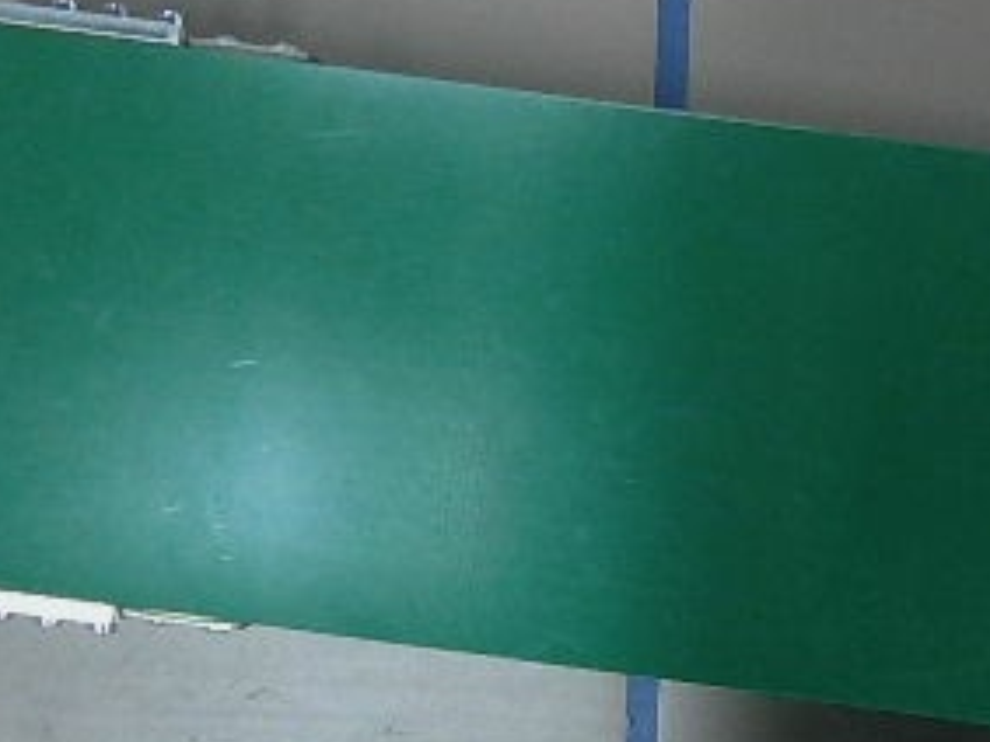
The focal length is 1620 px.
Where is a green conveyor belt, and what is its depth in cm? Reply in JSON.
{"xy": [274, 341], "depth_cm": 42.8}
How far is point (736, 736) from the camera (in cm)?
50.4
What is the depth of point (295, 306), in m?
0.428
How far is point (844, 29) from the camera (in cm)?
49.1
